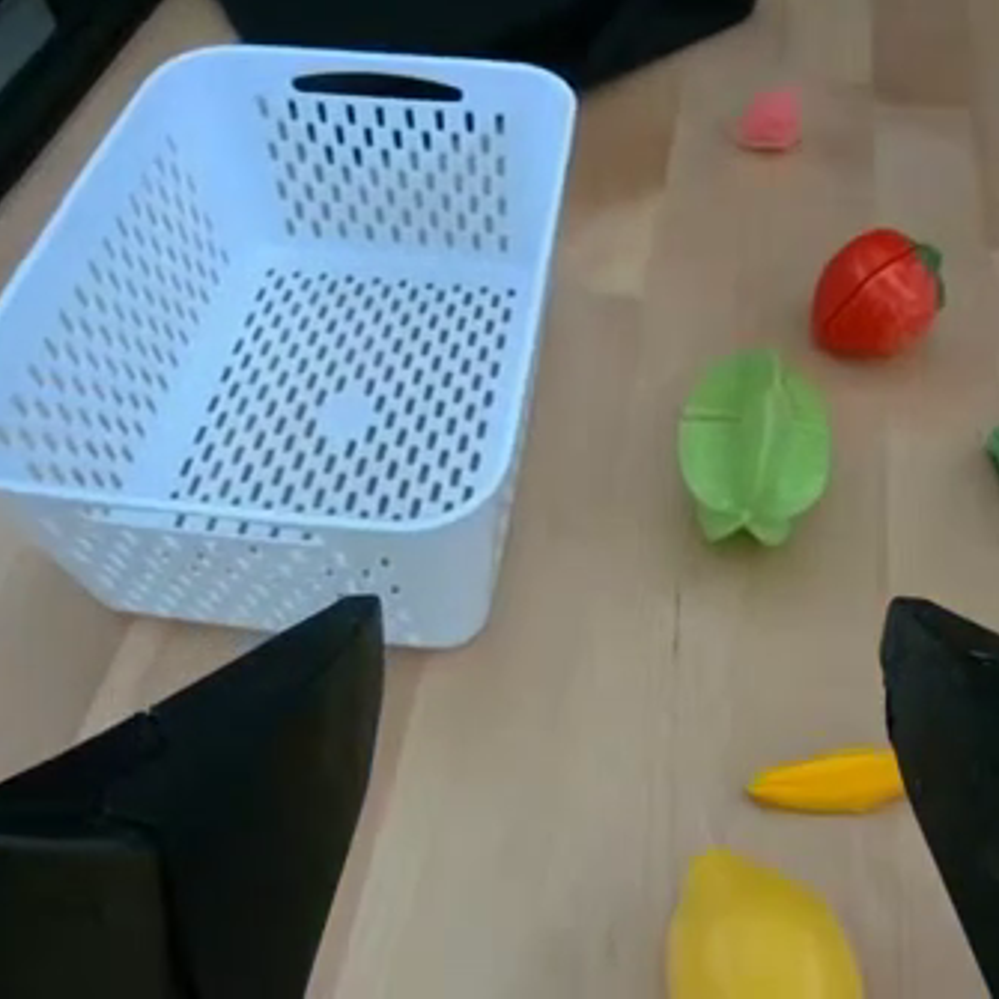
<question>The yellow lemon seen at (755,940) should sit in the middle of the final image. Adding canvas is not allowed, only trimming: which side, left or right?</question>
<answer>left</answer>
<question>If you were aiming the camera, would you swing it right or left to put the yellow lemon dead centre?</question>
<answer>right</answer>
